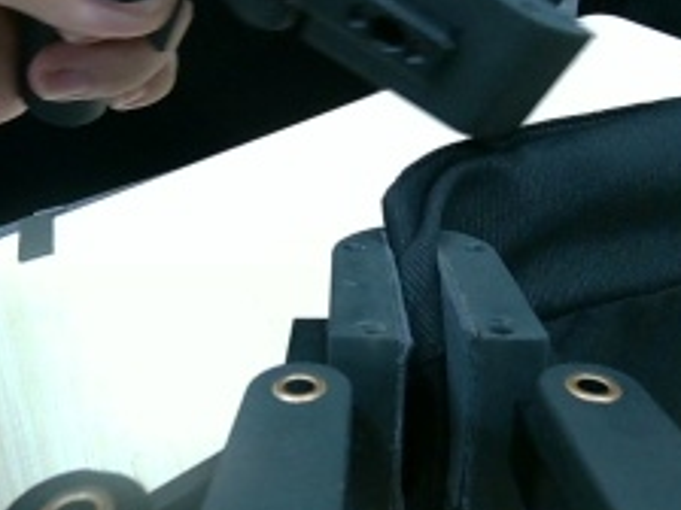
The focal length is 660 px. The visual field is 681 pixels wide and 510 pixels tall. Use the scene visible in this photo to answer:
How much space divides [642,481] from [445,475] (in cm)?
3.6

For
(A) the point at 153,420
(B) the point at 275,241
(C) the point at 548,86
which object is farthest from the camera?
(B) the point at 275,241

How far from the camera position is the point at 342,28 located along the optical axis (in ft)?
0.328

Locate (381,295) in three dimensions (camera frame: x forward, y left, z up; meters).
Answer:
(0.083, -0.005, -0.005)

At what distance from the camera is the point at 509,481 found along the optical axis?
76mm

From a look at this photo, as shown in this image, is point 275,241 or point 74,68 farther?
point 275,241

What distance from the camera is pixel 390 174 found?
44.2 cm

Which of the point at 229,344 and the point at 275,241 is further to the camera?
the point at 275,241

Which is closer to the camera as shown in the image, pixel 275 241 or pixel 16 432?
pixel 16 432

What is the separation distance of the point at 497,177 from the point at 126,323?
0.970 ft

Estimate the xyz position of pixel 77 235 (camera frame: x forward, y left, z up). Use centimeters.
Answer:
(42.4, 16.8, 1.3)

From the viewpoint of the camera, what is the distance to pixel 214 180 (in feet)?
1.502

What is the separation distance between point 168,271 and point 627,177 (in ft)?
1.055

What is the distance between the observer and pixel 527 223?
104 millimetres

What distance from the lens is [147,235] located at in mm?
417

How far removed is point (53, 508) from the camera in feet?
0.176

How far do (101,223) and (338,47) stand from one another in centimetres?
36.2

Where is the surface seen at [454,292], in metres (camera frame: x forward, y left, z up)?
(0.082, -0.014, -0.005)

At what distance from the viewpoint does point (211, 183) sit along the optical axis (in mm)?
454

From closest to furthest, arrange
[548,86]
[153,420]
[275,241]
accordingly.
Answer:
[548,86] < [153,420] < [275,241]

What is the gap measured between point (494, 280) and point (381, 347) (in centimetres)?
1.9

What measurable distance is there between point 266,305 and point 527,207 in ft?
0.882

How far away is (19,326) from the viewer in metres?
0.366
